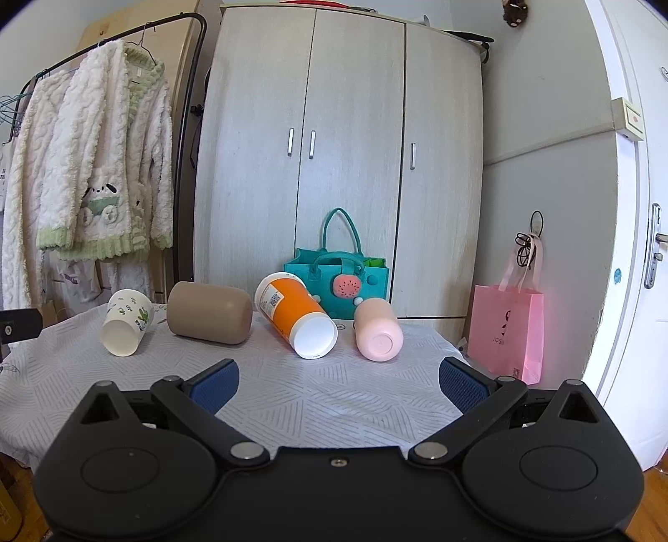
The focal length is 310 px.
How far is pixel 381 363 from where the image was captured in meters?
0.38

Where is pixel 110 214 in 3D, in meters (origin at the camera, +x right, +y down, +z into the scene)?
(-0.579, -0.193, 0.621)

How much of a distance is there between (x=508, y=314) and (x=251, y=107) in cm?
105.6

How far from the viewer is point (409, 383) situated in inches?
13.29

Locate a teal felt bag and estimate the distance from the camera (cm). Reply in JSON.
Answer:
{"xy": [338, 275], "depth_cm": 85.3}

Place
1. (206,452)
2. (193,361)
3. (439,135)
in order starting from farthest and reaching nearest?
(439,135)
(193,361)
(206,452)

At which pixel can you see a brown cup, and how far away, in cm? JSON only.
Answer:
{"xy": [211, 313], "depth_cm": 36.5}

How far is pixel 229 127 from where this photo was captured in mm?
890

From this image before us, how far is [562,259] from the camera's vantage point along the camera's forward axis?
673 mm

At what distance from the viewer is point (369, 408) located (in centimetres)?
28.2

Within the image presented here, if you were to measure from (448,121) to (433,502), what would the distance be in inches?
48.66

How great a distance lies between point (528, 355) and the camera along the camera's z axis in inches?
27.81

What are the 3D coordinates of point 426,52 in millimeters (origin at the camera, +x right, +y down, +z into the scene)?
(346, -928, 909)

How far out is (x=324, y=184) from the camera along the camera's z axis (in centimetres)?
98.8

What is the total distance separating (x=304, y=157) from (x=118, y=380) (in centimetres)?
88.6

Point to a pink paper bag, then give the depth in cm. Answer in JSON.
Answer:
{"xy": [507, 329], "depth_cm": 81.4}

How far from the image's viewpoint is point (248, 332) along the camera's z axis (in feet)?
1.32

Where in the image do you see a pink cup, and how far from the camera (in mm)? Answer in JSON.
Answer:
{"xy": [378, 329], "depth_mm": 373}

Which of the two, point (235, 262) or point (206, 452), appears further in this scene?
point (235, 262)

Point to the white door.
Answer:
(637, 333)

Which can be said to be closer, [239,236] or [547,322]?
[547,322]

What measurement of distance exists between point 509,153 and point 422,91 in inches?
15.48
